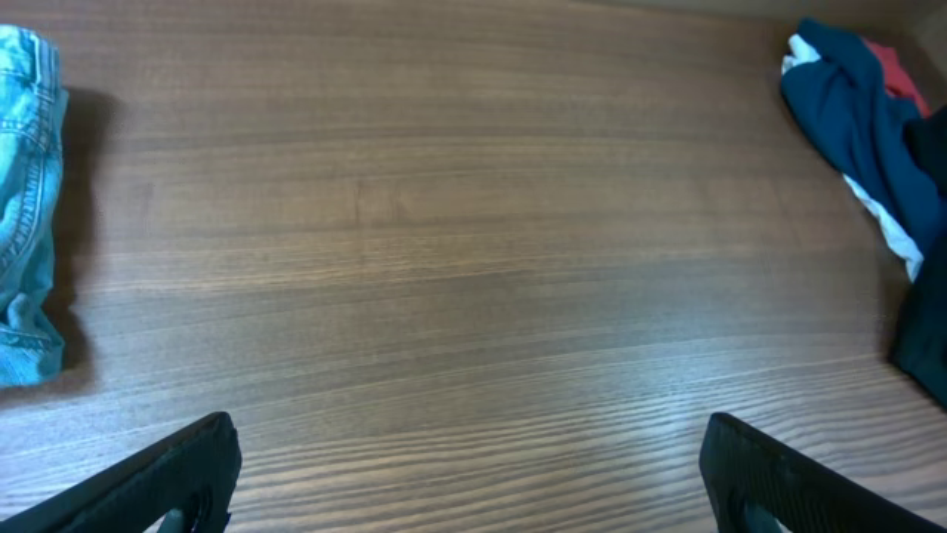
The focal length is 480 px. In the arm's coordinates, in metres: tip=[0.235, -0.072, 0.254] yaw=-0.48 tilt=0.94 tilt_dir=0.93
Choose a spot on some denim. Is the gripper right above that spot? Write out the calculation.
Denim: pixel (34, 96)
Where the gripper would land: (384, 489)
Gap right in the picture ≈ -0.272 m
Gap up in the picture ≈ 0.244 m
Picture right, in the arm's axes = (cos(yaw), sin(yaw)) = (cos(-0.48), sin(-0.48)) = (0.887, -0.462)
Picture up, in the arm's axes = (-sin(yaw), cos(yaw)) = (0.462, 0.887)
Move = gap right · picture right + gap up · picture up = -0.272 · (0.887, -0.462) + 0.244 · (0.462, 0.887) = (-0.129, 0.342) m
New position = tip + move = (0.235, -0.072) + (-0.129, 0.342) = (0.106, 0.270) m
Length of the move = √((-0.129)² + 0.342²) = 0.366 m
Lined up (within 0.02 m)? 0.366 ≥ 0.02, so no
